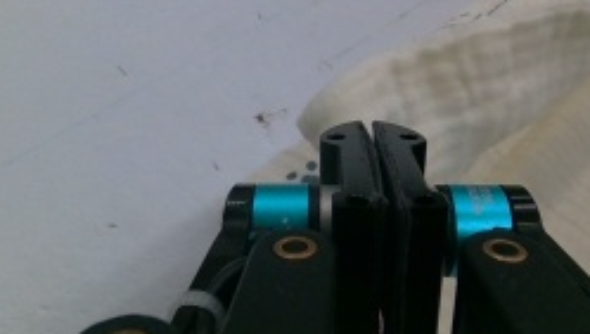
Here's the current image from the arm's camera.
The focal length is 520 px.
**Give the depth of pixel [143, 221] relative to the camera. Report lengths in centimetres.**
16.8 cm.

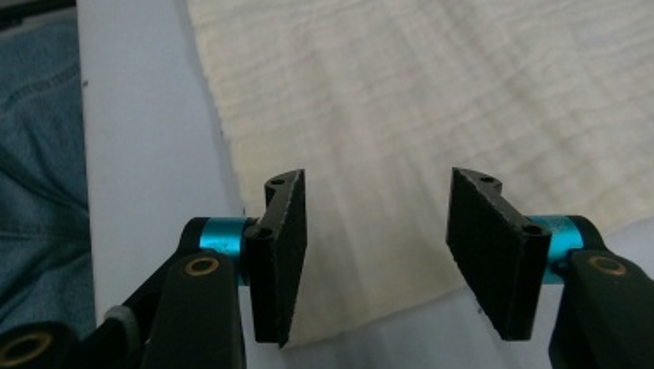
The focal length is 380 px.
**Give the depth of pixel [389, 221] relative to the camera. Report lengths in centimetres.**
11.4 cm.

